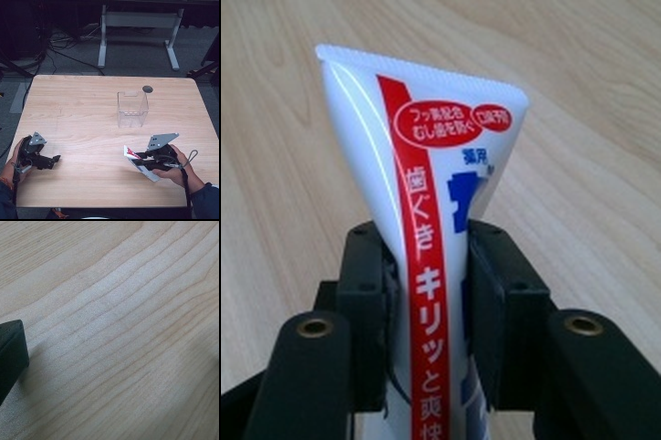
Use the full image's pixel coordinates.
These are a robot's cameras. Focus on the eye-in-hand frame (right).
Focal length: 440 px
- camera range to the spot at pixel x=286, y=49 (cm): 24.2
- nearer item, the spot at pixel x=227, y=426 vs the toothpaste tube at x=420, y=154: spot at pixel x=227, y=426
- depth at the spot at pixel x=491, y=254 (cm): 8.6
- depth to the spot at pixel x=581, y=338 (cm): 6.7
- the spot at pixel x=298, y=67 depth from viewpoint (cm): 23.5
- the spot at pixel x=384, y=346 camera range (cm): 7.6
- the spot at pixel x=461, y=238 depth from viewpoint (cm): 8.9
